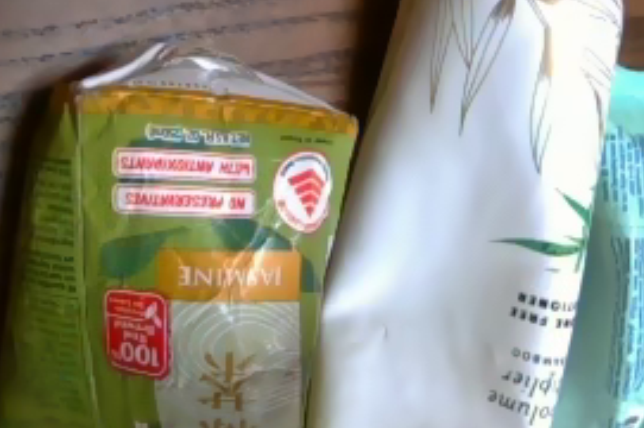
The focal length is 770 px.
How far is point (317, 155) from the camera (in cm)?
14.0
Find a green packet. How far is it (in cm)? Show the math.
Pixel: (188, 150)
Edges: (13, 288), (313, 337)
Span in pixels = sqrt((313 - 13)^2 + (337 - 288)^2) = 304 px
Physical span ≈ 5.7 cm
Distance = focal length * physical span / span in pixels = 770 * 5.7 / 304 = 14.4 cm
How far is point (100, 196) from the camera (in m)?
0.131
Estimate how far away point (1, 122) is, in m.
0.161
